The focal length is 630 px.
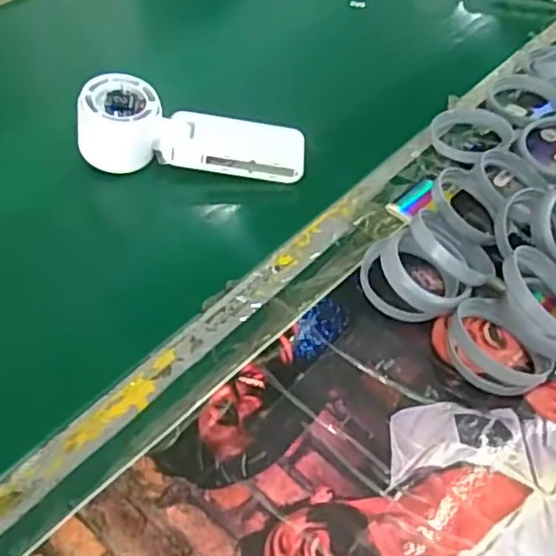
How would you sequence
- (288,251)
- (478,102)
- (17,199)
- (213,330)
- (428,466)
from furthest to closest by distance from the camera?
(17,199)
(478,102)
(288,251)
(213,330)
(428,466)

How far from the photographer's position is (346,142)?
1653 millimetres

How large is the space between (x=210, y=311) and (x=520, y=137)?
274 mm

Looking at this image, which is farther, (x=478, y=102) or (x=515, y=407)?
(x=478, y=102)

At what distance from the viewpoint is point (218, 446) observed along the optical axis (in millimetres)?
339

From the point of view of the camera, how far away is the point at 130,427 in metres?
0.346

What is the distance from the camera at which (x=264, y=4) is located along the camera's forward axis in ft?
4.702

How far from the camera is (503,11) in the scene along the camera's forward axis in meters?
0.691

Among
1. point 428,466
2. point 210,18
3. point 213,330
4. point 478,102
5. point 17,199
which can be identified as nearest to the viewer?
point 428,466

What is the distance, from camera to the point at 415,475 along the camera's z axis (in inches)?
13.46

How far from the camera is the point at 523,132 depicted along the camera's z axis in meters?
0.486

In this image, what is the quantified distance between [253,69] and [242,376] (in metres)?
1.356

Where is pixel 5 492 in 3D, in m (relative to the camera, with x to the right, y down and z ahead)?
(-0.140, 0.110, 0.320)

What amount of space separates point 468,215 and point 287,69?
1.212 metres

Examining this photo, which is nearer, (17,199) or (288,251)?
(288,251)

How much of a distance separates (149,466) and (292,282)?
0.474 feet

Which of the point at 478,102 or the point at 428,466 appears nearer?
the point at 428,466

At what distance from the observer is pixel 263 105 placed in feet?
5.386

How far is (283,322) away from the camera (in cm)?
38.6

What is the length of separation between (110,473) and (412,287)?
0.658 ft

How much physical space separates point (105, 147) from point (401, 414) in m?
0.278

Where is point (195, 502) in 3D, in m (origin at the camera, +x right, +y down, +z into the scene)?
(-0.042, 0.113, 0.320)

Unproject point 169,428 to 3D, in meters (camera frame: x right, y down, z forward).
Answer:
(-0.060, 0.081, 0.343)
